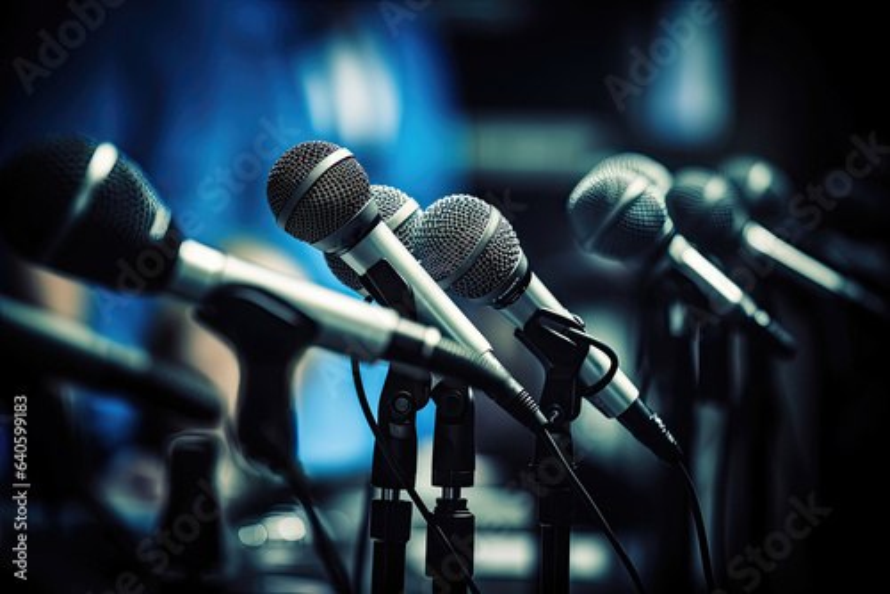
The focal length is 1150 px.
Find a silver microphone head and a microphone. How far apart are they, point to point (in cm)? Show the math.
Silver microphone head: at (394, 219), depth: about 57.4 cm
Microphone: at (518, 297), depth: about 57.2 cm
Gap in the image plane: about 7.4 cm
Depth gap = 57.4 - 57.2 = 0.2 cm
Distance = sqrt(gap in the image plane^2 + depth gap^2) = sqrt(7.4^2 + 0.2^2) = 7.4 cm
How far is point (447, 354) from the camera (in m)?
0.496
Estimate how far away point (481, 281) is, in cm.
56.3
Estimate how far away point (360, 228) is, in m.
0.520
